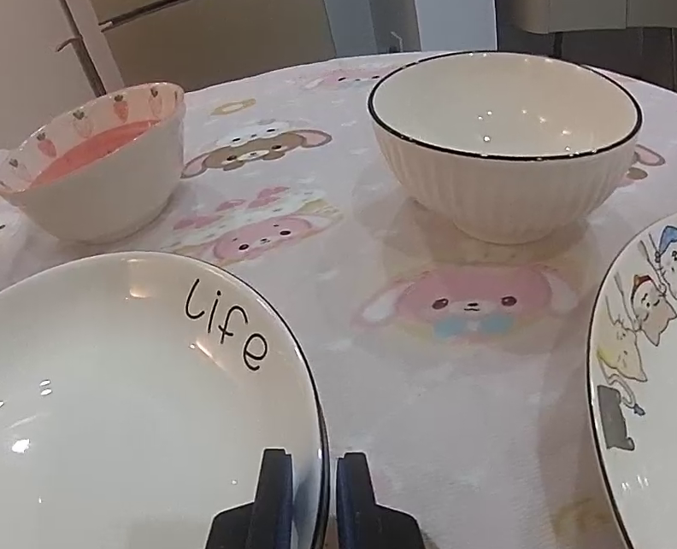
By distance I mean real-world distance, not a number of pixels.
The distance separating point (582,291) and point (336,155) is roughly 170 millimeters.
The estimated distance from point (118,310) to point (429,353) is 122 millimeters.
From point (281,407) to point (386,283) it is 90 millimeters.
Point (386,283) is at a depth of 221 millimeters.
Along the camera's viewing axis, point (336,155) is 313 millimeters out.
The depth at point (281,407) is 146 millimeters.
